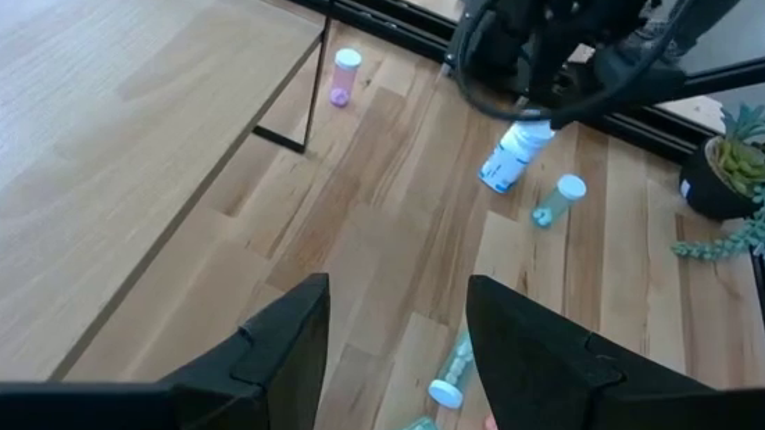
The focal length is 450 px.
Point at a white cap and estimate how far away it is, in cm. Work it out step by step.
Location: (443, 393)
Edge pixels: (429, 386), (461, 402)
Size in the image = sqrt((461 - 429)^2 + (402 - 386)^2) = 36 px
Physical size ≈ 2.7 cm
Depth = focal length * physical size / size in the image = 450 * 2.7 / 36 = 33.8 cm
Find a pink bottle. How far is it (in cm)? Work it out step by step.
Location: (349, 60)
Edge pixels: (334, 105), (350, 49)
Size in the image = sqrt((350 - 334)^2 + (105 - 49)^2) = 58 px
Physical size ≈ 6.4 cm
Depth = focal length * physical size / size in the image = 450 * 6.4 / 58 = 49.7 cm
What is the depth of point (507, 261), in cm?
44.2
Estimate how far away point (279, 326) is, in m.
0.076
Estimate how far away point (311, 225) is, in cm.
42.0
